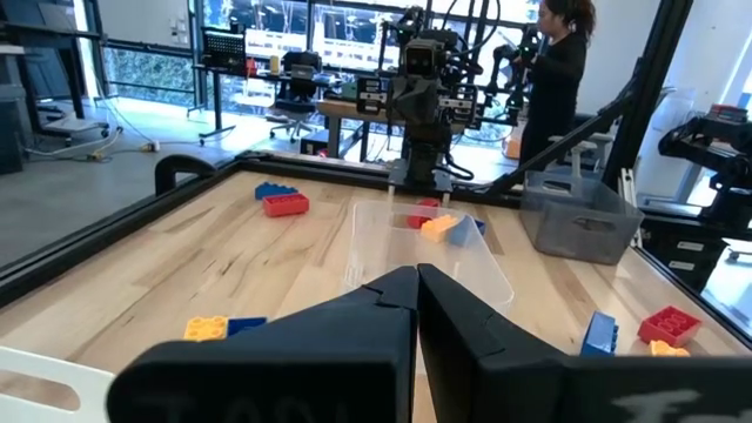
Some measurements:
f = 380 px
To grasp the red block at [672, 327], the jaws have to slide right.
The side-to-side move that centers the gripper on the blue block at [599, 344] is 7.7 in right.
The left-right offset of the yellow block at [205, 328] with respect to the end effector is 6.1 in left.
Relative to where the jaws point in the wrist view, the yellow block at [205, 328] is 5.5 in down.
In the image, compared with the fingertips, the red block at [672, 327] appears lower.
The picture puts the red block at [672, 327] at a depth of 15.6 in.
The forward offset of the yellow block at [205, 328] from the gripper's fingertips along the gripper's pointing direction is 6.5 in.
